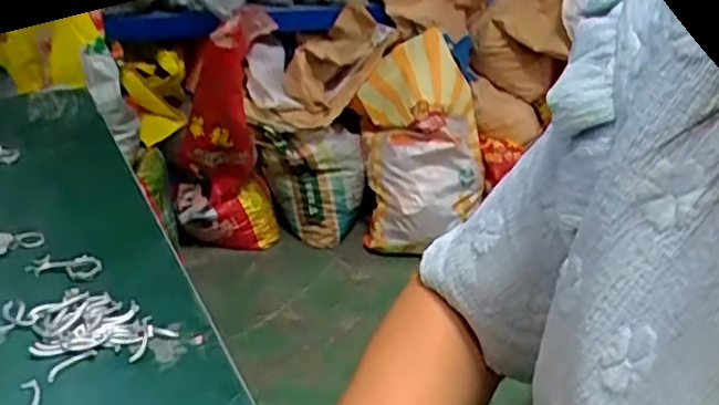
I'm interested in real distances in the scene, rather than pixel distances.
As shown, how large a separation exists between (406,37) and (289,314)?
852 mm

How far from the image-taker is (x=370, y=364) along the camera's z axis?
1.182 feet

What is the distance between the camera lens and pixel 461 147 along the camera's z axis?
1912mm

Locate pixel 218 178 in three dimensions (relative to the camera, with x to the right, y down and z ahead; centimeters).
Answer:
(-36.4, -6.1, 181.0)

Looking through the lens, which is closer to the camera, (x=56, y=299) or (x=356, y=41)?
(x=56, y=299)

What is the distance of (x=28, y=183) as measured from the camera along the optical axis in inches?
24.53

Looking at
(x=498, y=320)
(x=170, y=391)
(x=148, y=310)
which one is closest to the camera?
(x=498, y=320)

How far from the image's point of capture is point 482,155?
1928 mm

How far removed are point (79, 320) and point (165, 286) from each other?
2.66 inches

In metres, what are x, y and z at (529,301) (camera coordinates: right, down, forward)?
(0.082, 0.048, 0.338)

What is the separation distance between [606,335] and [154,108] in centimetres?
187.1

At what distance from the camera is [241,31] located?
173.9cm

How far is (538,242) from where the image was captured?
1.064 ft

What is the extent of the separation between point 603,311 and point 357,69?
5.783 ft

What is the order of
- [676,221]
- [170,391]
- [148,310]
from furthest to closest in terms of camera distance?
[148,310] > [170,391] > [676,221]

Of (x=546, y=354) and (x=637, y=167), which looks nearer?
(x=637, y=167)

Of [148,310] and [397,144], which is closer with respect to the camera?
[148,310]

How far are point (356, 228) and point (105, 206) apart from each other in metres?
1.448

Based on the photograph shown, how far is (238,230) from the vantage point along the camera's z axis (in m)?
1.987

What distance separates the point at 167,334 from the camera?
44.4cm

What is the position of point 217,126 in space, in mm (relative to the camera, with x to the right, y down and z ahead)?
(-348, -185, 1714)

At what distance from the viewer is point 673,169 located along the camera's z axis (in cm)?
24.2

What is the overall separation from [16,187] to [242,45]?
1210 mm
